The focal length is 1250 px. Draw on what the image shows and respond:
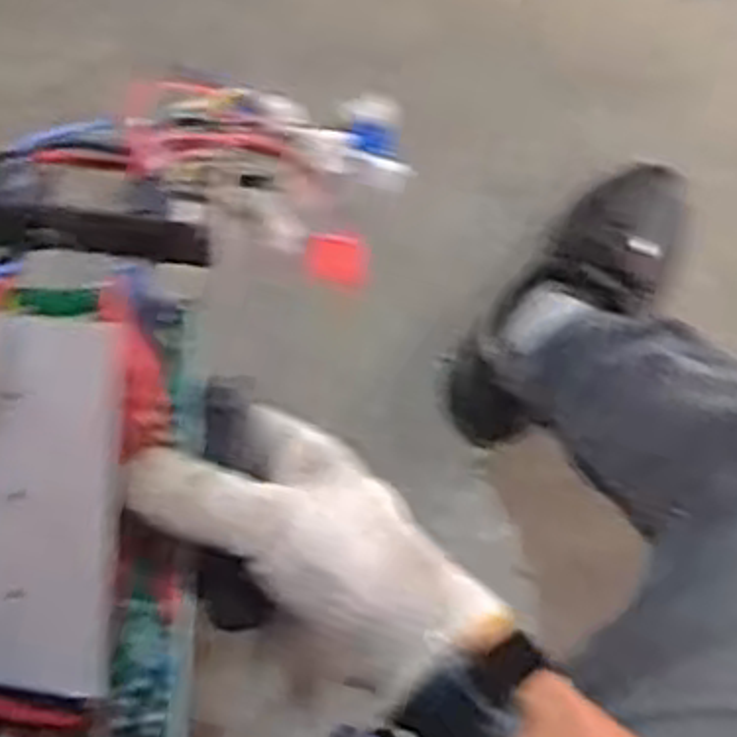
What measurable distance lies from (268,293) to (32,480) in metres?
0.503

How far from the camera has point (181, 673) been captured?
0.539 m

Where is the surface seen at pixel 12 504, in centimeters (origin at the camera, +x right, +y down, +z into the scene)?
(-14.1, 5.3, 48.9)

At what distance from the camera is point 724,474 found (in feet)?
2.018

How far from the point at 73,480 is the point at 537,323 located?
51.7 cm

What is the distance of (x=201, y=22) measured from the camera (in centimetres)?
110.7

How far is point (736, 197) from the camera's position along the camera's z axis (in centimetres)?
109.8

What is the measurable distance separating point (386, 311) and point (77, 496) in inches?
21.69

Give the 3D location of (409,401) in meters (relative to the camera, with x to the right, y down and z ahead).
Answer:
(0.032, 0.026, 1.028)

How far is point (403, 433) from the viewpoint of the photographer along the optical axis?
102.9 centimetres

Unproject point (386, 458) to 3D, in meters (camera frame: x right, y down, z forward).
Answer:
(0.013, 0.072, 1.024)

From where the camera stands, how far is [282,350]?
0.990 meters

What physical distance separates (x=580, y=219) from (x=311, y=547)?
602 millimetres

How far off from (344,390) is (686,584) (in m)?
0.453

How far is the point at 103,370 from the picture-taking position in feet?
1.583

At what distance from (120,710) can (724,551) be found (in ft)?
0.915

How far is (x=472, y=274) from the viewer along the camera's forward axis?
1024mm

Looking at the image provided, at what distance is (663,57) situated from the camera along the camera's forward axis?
111.8cm
